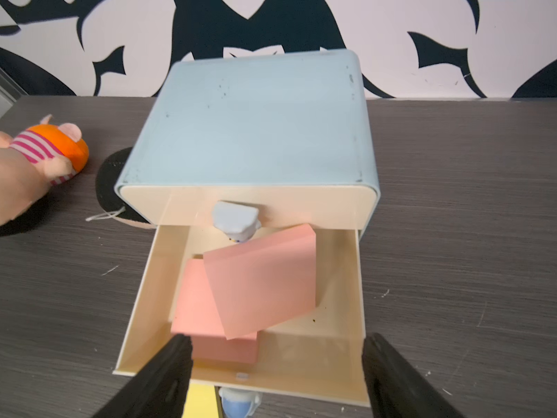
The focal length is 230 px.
greater camera distance (the point at column 172, row 22, the point at column 173, row 109) ... The point at column 172, row 22.
the point at column 108, row 125 or the point at column 398, row 209 farther away ... The point at column 108, row 125.
shallower of the point at column 459, row 207 and the point at column 360, row 350 ... The point at column 360, row 350.
